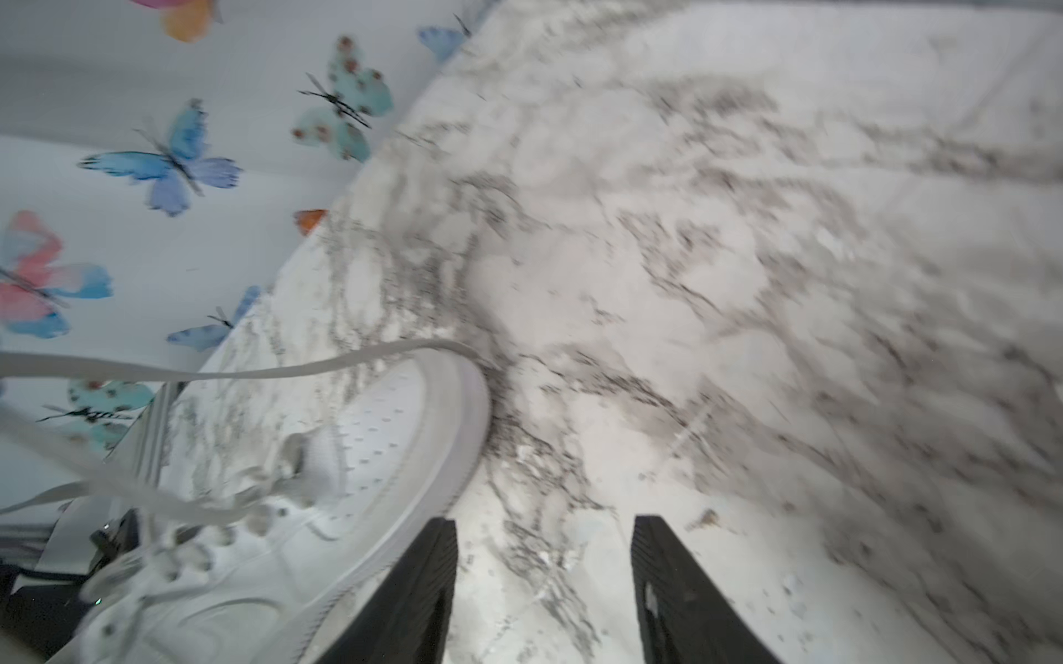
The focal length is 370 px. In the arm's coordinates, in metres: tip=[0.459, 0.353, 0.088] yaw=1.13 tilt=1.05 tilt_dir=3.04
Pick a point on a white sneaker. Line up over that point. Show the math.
White sneaker: at (230, 596)
Where the gripper would land: (636, 543)
Gap right in the image ≈ -0.168 m
Gap up in the image ≈ -0.022 m
Image right, in the arm's axes = (cos(yaw), sin(yaw)) = (cos(1.13), sin(1.13)) = (0.427, 0.904)
Image up, in the arm's axes = (-sin(yaw), cos(yaw)) = (-0.904, 0.427)
Move = gap right × image right + gap up × image up = -0.168 × (0.427, 0.904) + (-0.022) × (-0.904, 0.427) = (-0.052, -0.161) m
Goal = tip + move = (0.459, 0.353) + (-0.052, -0.161) = (0.407, 0.192) m
Length of the move = √((-0.052)² + (-0.161)²) = 0.169 m
Lined up before moving (within 0.02 m)? 0.169 ≥ 0.02, so no
